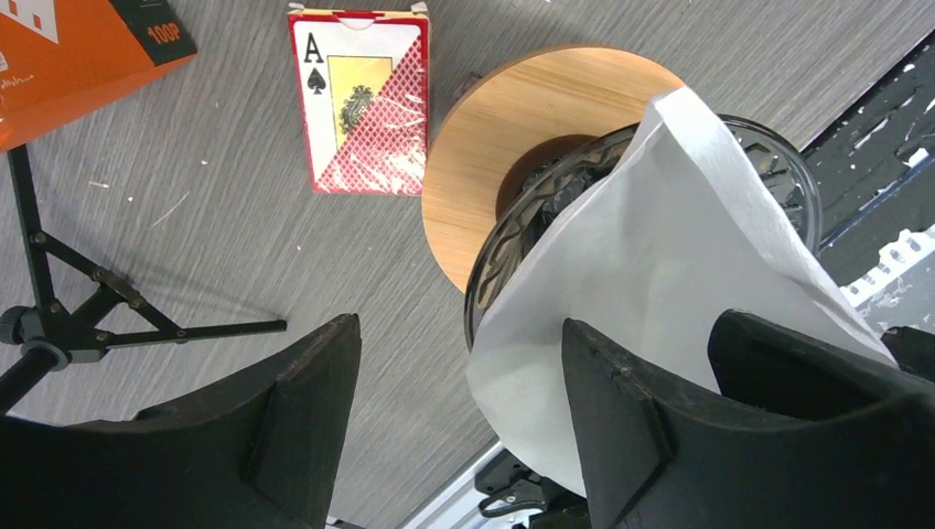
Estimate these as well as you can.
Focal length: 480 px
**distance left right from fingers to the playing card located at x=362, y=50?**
4.8 cm left

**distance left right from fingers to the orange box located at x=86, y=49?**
13.7 cm left

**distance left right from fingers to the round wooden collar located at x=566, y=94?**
3.8 cm right

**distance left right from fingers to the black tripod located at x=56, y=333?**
22.2 cm left

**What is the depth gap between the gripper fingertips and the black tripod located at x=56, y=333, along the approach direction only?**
5.6 cm

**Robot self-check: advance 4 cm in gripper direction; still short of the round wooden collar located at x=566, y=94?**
Yep

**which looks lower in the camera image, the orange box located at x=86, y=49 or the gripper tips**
The gripper tips

